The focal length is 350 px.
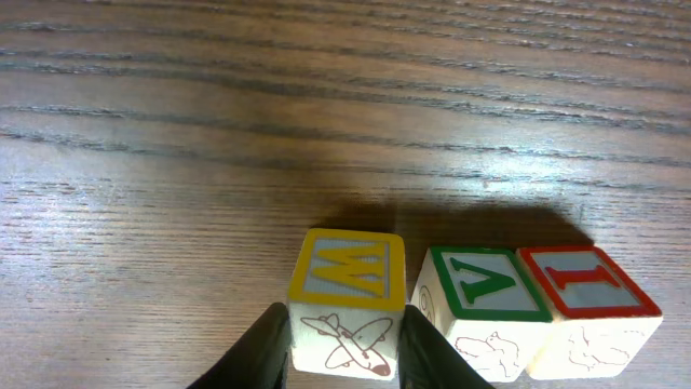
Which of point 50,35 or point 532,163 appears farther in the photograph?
point 532,163

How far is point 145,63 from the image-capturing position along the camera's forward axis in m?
0.08

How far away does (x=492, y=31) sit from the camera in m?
0.08

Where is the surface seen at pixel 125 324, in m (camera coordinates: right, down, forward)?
(-0.082, 0.050, 0.131)

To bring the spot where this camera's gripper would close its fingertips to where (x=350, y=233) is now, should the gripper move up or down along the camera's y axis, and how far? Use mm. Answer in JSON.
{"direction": "up", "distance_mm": 23}

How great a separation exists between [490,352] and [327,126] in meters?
0.08

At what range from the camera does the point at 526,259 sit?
0.11 metres

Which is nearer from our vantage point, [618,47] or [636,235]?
[618,47]

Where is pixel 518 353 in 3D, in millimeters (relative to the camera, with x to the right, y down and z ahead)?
(49, 45, 97)

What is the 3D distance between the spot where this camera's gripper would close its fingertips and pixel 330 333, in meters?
0.007

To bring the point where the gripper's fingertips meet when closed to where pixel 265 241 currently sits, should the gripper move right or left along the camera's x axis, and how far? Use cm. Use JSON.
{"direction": "left", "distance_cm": 2.5}

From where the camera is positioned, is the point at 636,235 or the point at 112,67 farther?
the point at 636,235

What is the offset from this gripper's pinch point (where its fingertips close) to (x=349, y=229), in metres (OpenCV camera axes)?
(0.002, -0.023, 0.016)

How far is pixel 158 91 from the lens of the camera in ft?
0.28

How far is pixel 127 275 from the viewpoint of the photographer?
11.8cm

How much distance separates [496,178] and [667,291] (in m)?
0.10

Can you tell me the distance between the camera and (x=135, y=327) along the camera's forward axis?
0.436 feet

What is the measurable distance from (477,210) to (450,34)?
5.3 centimetres

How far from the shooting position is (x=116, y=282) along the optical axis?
0.391ft

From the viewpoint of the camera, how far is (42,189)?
9.8 cm

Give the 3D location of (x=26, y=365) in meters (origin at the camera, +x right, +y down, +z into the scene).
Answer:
(-0.130, 0.071, 0.143)

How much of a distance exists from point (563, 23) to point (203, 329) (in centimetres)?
15.0

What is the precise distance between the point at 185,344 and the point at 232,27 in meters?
0.12

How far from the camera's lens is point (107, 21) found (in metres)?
0.08

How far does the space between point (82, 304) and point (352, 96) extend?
0.12 m
